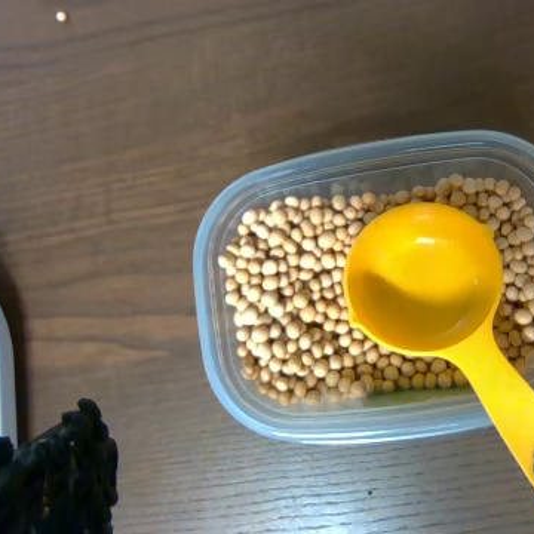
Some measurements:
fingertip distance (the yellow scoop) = 5.0 inches
